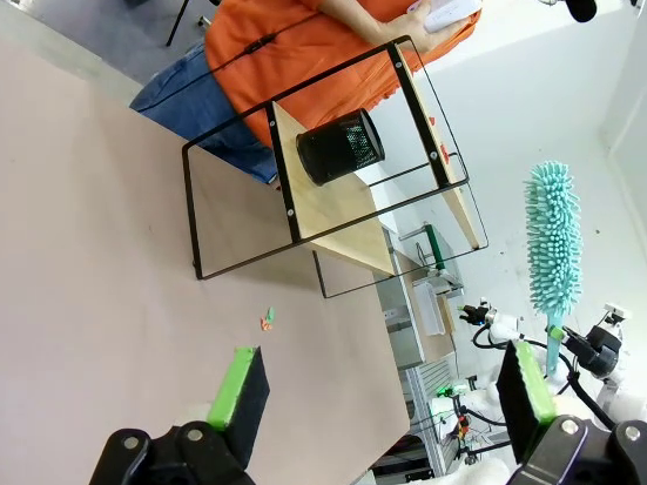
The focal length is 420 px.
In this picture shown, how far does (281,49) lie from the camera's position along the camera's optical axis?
0.72 metres

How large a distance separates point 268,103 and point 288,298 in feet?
1.25

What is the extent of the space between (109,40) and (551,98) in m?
3.48

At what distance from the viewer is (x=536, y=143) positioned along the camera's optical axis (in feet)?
12.43

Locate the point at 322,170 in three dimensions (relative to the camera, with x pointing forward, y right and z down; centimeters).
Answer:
(62.7, -0.2, -10.7)

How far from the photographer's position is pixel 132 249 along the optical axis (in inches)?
19.11

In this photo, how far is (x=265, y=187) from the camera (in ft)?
2.94

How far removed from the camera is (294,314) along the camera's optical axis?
2.665ft

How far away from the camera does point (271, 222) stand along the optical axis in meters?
0.86

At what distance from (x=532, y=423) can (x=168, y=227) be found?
544 millimetres

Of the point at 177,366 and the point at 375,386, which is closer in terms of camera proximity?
the point at 177,366

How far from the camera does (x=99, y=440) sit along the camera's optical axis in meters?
0.34

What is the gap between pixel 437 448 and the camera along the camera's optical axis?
2.03 metres

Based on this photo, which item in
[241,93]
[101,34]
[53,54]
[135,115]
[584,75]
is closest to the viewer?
[135,115]

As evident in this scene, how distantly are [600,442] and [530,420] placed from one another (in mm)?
23

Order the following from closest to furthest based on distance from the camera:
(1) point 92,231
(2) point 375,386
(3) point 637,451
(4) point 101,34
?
(3) point 637,451
(1) point 92,231
(2) point 375,386
(4) point 101,34

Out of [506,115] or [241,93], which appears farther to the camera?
[506,115]

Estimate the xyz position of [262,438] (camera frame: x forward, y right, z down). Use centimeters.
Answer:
(56.3, -9.0, 28.2)

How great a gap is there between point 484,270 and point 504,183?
0.95 metres

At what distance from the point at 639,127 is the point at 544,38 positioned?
1.35 metres

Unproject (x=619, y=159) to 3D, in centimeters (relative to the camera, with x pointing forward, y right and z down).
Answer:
(351.5, 298.8, -86.6)

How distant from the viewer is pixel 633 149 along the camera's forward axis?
325.1 cm
